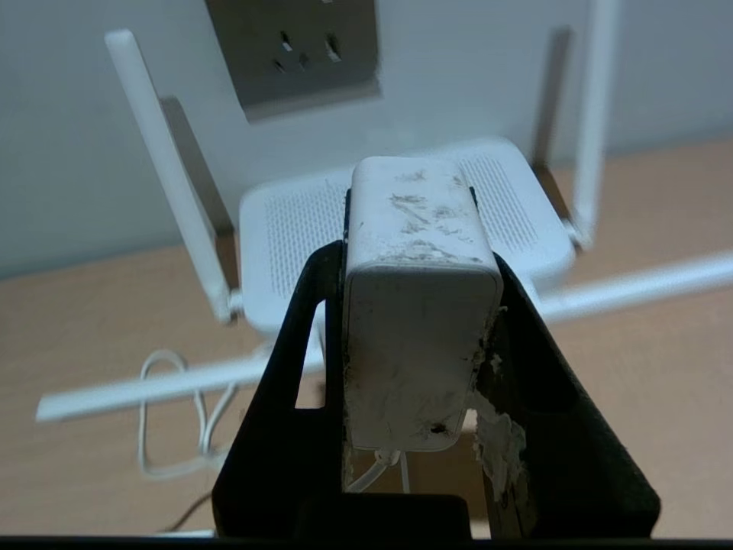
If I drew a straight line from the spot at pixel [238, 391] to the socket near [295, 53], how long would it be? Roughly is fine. They're about 0.21 m apart.
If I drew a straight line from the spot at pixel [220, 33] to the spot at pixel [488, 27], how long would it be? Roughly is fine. They're about 0.17 m apart.
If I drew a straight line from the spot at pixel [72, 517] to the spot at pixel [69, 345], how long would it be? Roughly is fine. They're about 0.13 m apart.
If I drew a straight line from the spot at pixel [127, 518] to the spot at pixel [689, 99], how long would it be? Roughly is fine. They're about 0.51 m apart.
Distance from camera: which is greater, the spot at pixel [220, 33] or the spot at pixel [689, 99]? It would be the spot at pixel [689, 99].
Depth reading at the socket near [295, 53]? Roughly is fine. Approximately 0.29 m.
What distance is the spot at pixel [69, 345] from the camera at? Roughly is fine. That's 0.36 m.
